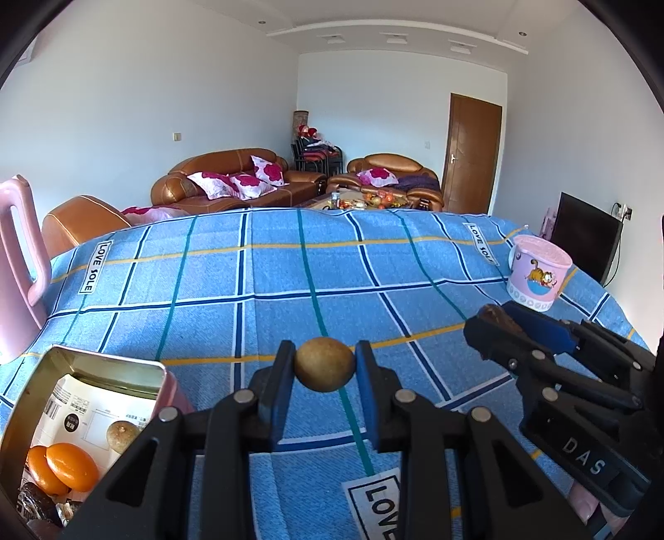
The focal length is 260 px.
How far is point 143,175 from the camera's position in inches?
69.47

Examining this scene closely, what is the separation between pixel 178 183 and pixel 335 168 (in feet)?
8.160

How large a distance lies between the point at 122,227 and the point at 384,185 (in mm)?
2913

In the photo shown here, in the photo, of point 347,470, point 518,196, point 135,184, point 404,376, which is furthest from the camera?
point 518,196

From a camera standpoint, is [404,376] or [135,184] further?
[135,184]

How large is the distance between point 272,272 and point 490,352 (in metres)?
0.234

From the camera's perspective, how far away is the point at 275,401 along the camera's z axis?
0.078 metres

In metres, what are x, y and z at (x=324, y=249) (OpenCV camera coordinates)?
(0.000, -0.045, 0.324)

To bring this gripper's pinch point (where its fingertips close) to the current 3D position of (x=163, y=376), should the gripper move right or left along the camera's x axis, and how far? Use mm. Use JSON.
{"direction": "left", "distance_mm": 105}

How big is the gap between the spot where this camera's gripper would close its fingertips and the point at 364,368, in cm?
3.7

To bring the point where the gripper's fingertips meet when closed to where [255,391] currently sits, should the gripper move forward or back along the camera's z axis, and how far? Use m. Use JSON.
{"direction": "back", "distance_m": 0.047}

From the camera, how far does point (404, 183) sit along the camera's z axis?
10.008 feet

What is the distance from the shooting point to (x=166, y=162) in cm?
195.6

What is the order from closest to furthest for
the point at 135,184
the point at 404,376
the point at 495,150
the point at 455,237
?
1. the point at 404,376
2. the point at 455,237
3. the point at 135,184
4. the point at 495,150

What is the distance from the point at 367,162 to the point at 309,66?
7.139 feet

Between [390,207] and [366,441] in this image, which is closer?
[366,441]

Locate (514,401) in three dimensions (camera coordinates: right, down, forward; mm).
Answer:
(160, 98, 152)

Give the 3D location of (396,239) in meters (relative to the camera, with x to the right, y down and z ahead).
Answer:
(0.103, -0.064, 0.348)

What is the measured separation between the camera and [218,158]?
7.691 ft

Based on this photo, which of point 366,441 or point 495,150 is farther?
point 495,150

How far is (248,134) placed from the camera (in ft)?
9.473

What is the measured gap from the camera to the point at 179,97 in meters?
1.743

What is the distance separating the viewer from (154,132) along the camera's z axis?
168.7 cm

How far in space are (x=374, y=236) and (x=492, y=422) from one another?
1.007 ft

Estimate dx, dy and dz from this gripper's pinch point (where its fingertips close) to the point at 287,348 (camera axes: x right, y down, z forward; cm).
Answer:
(-1.7, -0.6, -2.0)

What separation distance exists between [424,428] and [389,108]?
4.345 meters

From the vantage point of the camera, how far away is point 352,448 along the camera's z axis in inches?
5.44
